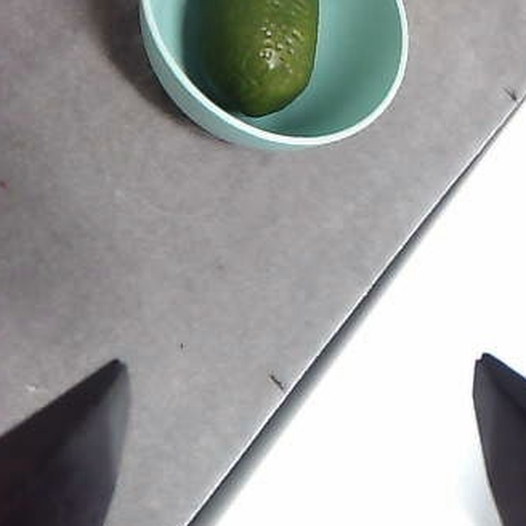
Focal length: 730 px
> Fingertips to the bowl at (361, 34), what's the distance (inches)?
9.7 in
